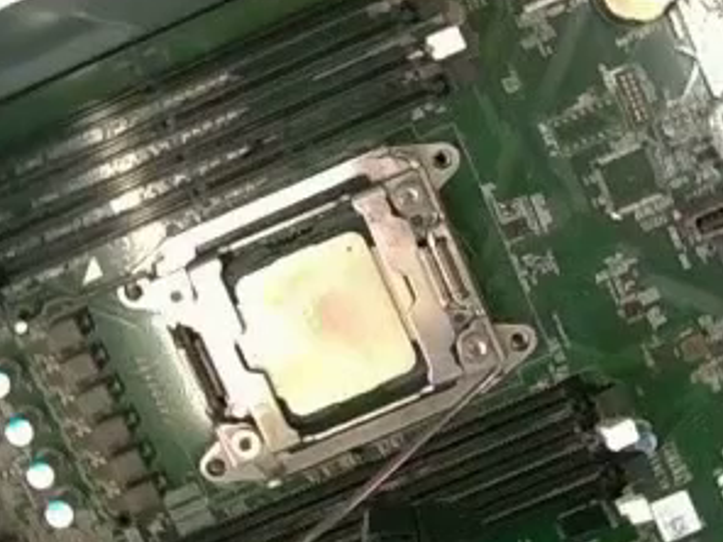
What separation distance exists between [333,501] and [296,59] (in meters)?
0.127

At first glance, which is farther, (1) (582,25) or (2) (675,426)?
(2) (675,426)

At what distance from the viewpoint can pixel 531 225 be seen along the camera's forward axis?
27.4 centimetres

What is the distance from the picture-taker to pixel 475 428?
0.926ft

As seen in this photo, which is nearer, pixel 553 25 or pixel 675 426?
pixel 553 25

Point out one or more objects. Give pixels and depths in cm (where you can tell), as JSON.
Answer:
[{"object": "socket", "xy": [177, 296], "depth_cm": 27.4}, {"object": "motherboard", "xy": [655, 133], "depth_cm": 26.9}, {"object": "thin wire lever", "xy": [384, 469]}, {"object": "cpu", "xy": [313, 311], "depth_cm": 27.1}]

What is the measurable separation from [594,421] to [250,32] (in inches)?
5.65

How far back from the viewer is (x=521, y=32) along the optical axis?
26.3 cm

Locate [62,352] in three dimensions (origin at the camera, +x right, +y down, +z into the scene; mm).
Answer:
(-85, 23, 279)

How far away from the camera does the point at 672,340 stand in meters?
0.281

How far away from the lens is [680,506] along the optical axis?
291 mm

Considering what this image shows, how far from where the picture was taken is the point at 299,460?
0.288m

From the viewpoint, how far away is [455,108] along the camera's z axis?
10.54 inches

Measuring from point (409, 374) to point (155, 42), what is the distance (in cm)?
11.7

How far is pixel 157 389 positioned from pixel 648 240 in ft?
0.481

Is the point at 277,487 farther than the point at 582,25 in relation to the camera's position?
Yes

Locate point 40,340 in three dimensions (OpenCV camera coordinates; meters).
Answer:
(-0.093, 0.020, 0.282)

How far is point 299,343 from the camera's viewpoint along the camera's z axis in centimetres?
27.4
